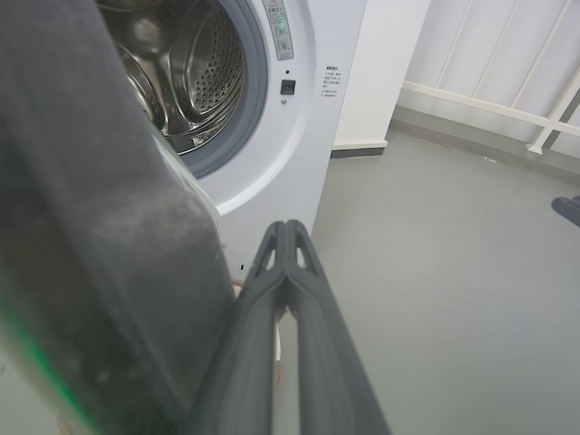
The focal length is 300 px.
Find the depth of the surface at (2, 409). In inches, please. 19.2 in
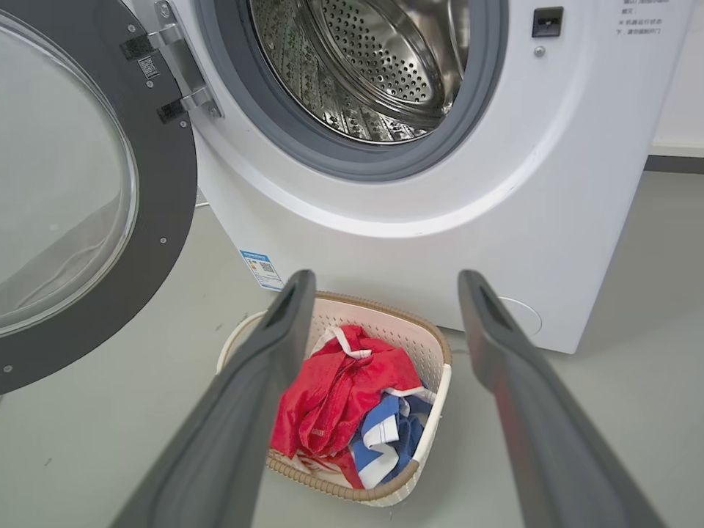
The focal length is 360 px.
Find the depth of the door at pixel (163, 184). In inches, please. 18.9 in
